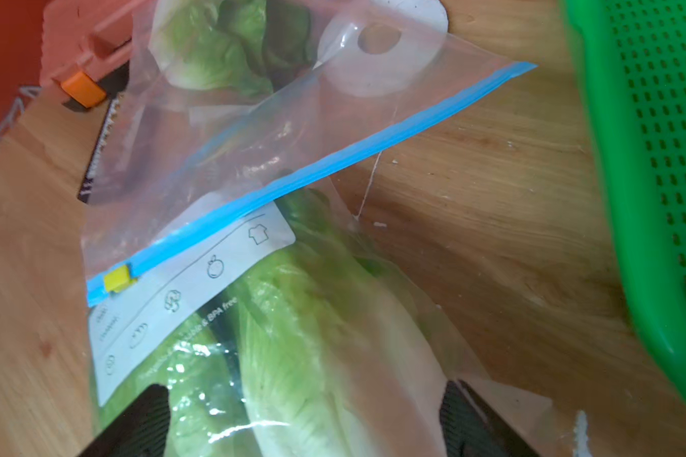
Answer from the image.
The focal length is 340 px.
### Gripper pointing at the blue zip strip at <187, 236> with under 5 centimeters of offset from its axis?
No.

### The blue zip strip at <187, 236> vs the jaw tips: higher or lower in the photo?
Higher.

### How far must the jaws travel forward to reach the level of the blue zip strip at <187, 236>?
Roughly 101 millimeters.

